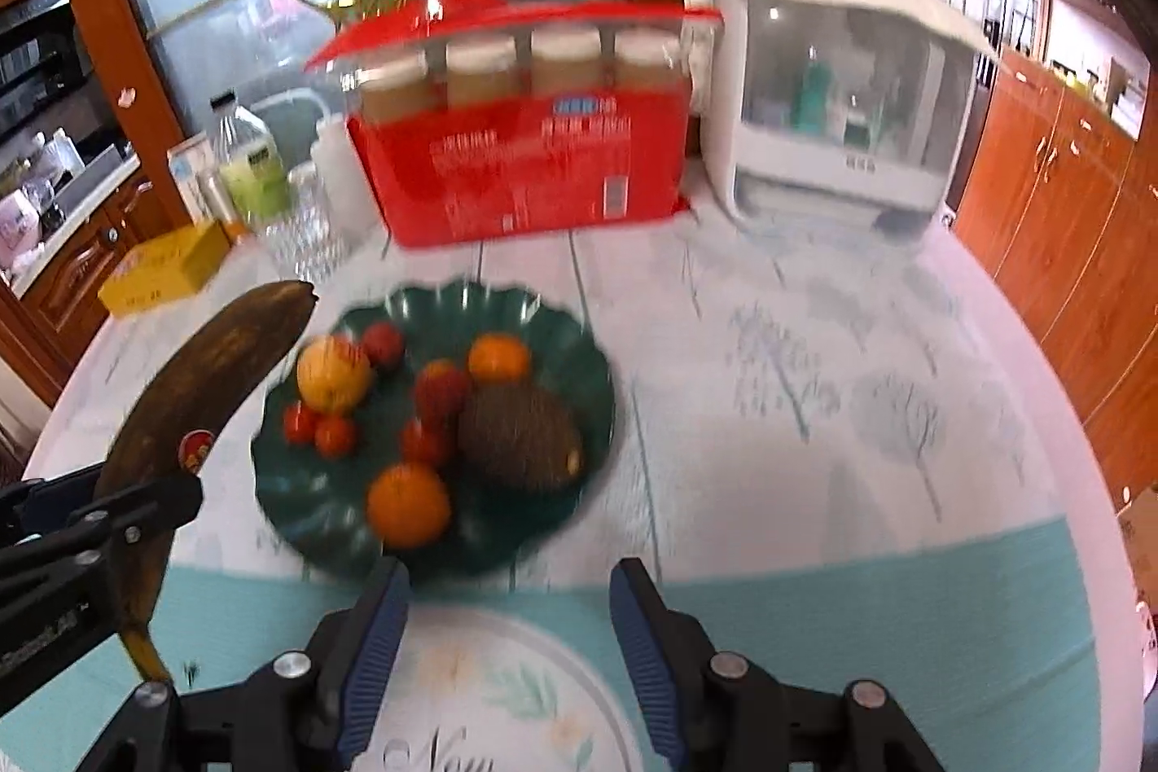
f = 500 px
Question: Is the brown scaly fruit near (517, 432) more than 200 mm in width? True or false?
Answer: false

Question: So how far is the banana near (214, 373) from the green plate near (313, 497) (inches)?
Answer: 6.4 in

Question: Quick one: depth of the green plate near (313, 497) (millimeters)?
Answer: 297 mm

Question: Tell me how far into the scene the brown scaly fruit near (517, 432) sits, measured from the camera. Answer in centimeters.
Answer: 25.0 cm

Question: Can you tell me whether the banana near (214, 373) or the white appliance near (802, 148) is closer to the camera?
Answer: the banana

